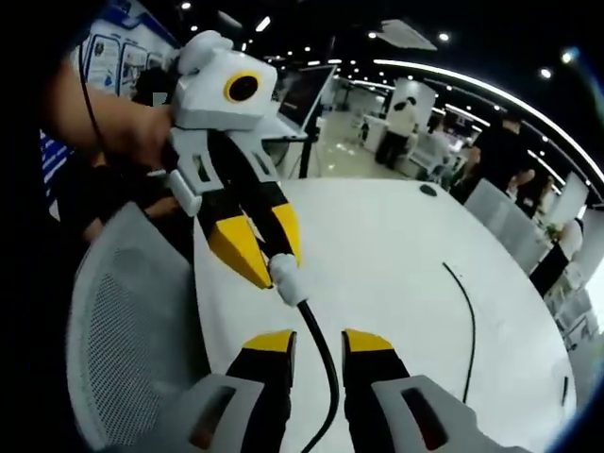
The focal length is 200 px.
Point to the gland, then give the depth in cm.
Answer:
(286, 276), 11.3 cm

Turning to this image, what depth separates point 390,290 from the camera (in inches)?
14.33

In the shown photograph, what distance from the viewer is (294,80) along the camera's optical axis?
0.630 meters

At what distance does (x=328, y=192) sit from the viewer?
1.988ft

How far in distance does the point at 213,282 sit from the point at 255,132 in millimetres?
251

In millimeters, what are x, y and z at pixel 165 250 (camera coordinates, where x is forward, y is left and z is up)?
(264, 238, -25)

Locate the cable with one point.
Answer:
(328,363)

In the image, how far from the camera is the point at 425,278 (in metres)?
0.406

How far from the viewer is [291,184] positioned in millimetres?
599

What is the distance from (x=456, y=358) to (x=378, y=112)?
5.865 meters

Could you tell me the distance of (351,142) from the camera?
4.342 meters

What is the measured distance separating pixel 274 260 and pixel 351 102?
20.037 feet

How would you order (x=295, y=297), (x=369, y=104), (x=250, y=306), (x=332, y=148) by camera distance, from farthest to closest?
1. (x=369, y=104)
2. (x=332, y=148)
3. (x=250, y=306)
4. (x=295, y=297)

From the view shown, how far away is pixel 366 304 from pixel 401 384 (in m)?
0.298

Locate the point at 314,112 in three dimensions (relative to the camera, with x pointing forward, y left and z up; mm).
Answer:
(606, -13, 429)

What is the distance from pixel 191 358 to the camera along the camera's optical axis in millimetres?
205

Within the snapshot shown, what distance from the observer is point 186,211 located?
10.4cm

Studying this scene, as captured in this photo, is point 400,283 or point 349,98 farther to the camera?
point 349,98

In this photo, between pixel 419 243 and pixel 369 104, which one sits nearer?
pixel 419 243
